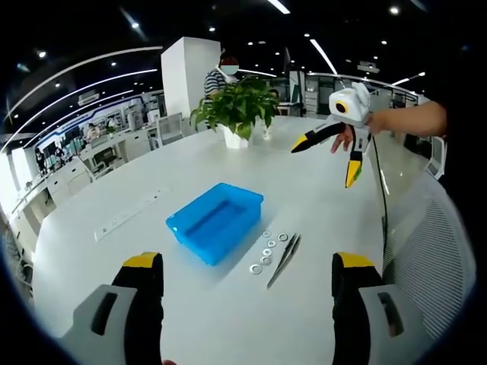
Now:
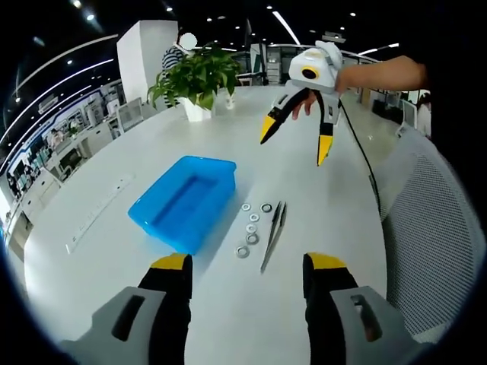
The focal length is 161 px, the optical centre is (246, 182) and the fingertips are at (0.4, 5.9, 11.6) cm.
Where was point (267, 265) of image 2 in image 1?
[273, 283]
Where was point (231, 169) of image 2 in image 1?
[259, 200]
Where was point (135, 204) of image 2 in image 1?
[173, 216]
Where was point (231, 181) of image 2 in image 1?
[257, 211]
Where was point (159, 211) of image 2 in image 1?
[192, 225]
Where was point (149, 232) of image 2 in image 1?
[180, 240]
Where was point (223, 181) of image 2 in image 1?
[250, 210]
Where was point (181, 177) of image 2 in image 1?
[215, 200]
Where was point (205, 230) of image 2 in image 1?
[229, 247]
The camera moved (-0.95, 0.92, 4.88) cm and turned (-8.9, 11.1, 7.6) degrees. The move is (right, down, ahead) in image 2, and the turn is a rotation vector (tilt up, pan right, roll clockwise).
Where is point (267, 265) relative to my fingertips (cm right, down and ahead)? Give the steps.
In image 1: (273, 283)
Lens distortion: too large to triangulate
Depth ≈ 18.4 cm
Right of the camera ≈ 2.7 cm
Down from the camera ≈ 10.5 cm
From the fingertips = (right, down, depth) - fingertips = (2.7, 10.5, 18.4) - (0.4, 5.9, 11.6) = (2.3, 4.6, 6.8) cm
Between the fingers? no
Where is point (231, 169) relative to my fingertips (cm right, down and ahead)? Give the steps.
In image 1: (259, 200)
Lens distortion: small
With the camera's turn undone = (259, 200) rotated by (8.9, -11.1, -7.6) degrees = (228, 175)
Disparity in y = 175 - 169 = 6 px, too small to triangulate
Depth ≈ 25.8 cm
Right of the camera ≈ -2.3 cm
Down from the camera ≈ -2.2 cm
From the fingertips = (right, down, depth) - fingertips = (-2.3, -2.2, 25.8) - (0.4, 5.9, 11.6) = (-2.7, -8.1, 14.2) cm
Between the fingers? no
